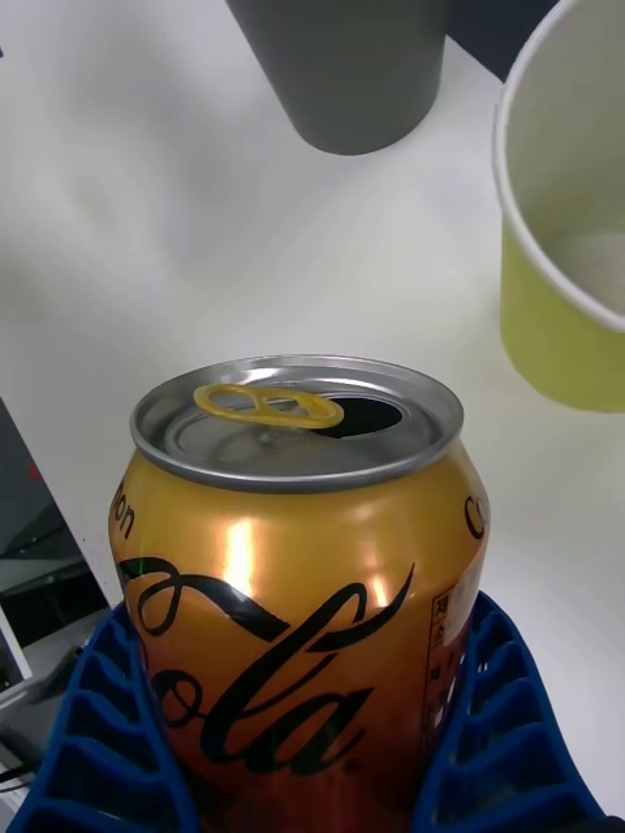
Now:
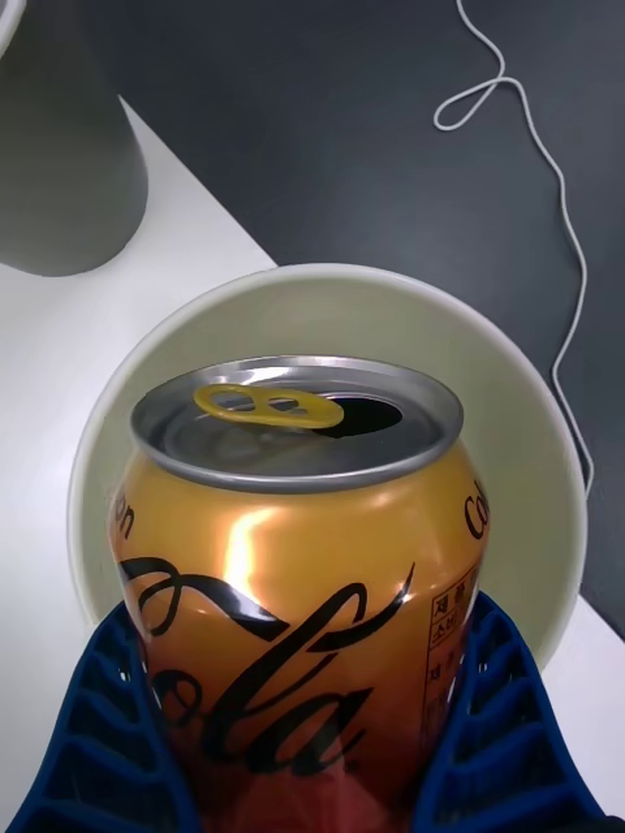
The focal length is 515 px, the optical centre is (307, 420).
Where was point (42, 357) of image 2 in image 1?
[320, 237]
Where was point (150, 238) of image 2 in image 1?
[424, 139]
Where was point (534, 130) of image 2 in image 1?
out of view
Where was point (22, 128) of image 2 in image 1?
out of view
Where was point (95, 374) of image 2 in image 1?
[366, 251]
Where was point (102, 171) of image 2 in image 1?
[426, 31]
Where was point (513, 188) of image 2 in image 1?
out of view
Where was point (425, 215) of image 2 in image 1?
out of view
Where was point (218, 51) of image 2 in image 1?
out of view
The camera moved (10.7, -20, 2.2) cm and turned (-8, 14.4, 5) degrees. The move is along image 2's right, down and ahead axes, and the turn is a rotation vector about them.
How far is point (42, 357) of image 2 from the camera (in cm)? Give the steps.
Match in image 1: (320, 237)
Lens distortion: small
Corrected for the turn = (320, 237) rotated by (8, -14.4, -5) degrees = (164, 149)
Disparity in y = 149 - 357 = -208 px
Pixels from centre = 149 - 420 = -271 px
Depth = (focal length * move down - pixels from centre * move ahead) / disparity = (515 * (-20) - (-271) * 2.2) / (-208) = (-10300 - (-596.2)) / (-208) = -9703.8 / (-208) = 46.7 cm
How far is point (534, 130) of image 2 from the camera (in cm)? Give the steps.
Match in image 1: out of view, so can't triangulate
Estimated depth ≈ 55.1 cm
